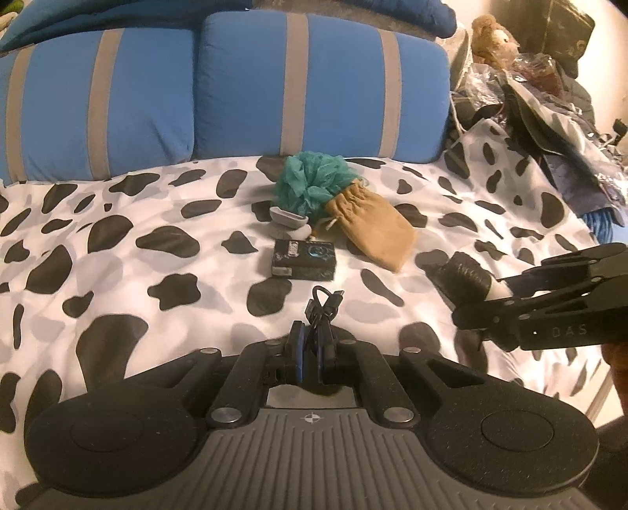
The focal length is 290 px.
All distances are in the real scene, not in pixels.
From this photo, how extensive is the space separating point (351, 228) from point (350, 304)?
106mm

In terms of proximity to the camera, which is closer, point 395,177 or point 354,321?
point 354,321

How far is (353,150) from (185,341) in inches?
19.96

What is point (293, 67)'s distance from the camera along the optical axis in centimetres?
47.2

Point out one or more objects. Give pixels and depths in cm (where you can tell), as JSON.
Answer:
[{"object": "black roll", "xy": [466, 272], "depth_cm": 18.4}, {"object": "coiled black cable", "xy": [323, 304]}, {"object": "cow-print bedspread", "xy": [117, 251], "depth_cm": 30.9}, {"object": "plush toy", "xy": [494, 37]}]

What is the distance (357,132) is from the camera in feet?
1.864

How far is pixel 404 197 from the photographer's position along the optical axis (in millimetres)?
494

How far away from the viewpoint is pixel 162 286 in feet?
0.969

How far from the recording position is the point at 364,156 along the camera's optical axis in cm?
60.3

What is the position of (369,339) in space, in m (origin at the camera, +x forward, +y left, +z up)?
(0.282, -0.058, -0.078)

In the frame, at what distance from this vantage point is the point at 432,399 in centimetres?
6.6

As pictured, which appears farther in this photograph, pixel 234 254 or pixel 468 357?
pixel 234 254

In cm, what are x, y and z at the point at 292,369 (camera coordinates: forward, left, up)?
(9.6, 0.6, -3.7)

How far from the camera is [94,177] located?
1.467 ft

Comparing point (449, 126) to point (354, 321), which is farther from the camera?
point (449, 126)

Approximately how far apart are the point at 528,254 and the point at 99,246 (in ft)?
2.240

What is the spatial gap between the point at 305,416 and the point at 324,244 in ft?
0.965

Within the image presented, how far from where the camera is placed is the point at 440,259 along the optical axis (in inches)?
14.77
